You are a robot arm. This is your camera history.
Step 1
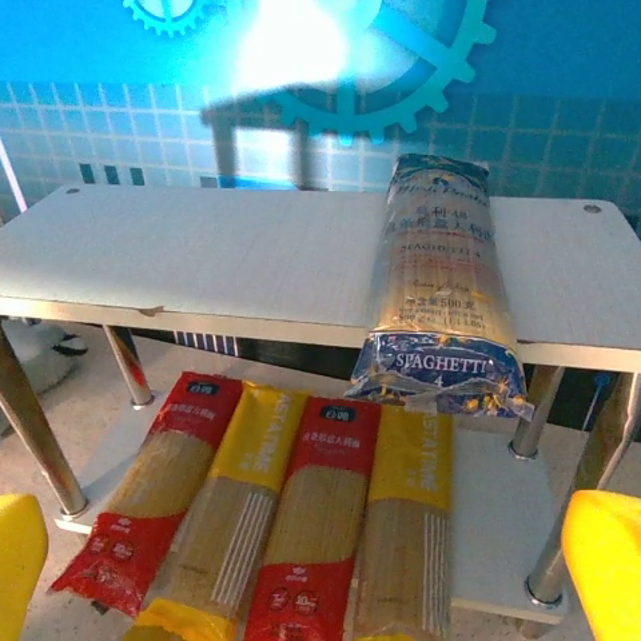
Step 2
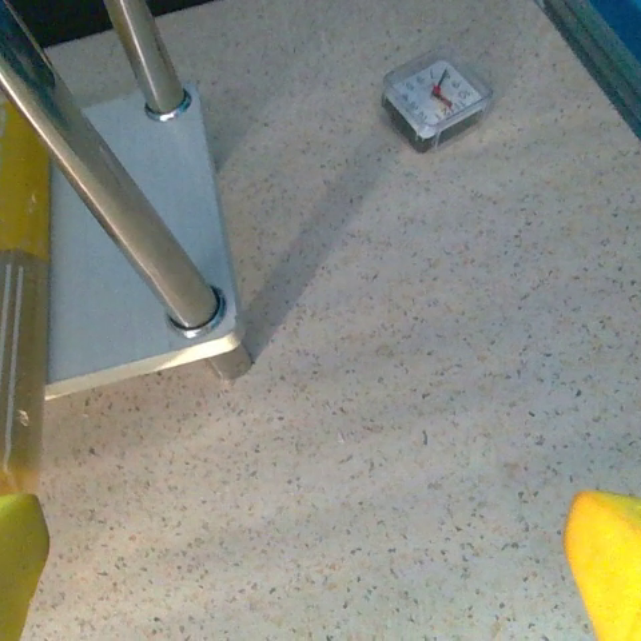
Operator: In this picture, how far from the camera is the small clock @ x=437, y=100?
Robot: ~0.364 m
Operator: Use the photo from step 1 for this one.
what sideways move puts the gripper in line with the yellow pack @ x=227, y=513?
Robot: 0.068 m to the left
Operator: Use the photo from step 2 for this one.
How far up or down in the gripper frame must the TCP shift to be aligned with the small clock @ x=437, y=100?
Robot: 0.053 m up
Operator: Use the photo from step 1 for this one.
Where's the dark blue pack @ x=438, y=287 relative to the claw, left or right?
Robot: right
